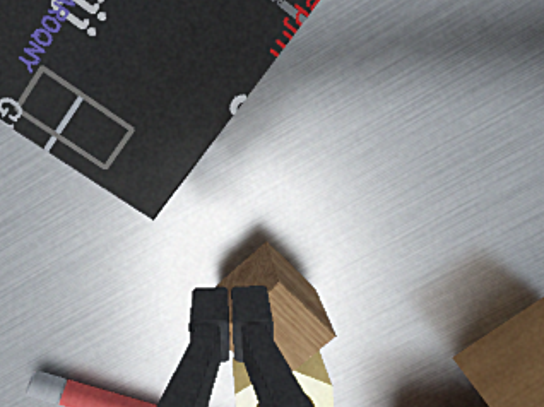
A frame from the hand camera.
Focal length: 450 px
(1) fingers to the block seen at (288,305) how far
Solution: 2.7 cm
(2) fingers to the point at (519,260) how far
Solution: 13.1 cm
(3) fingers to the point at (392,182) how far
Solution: 8.3 cm
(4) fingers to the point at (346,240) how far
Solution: 6.7 cm
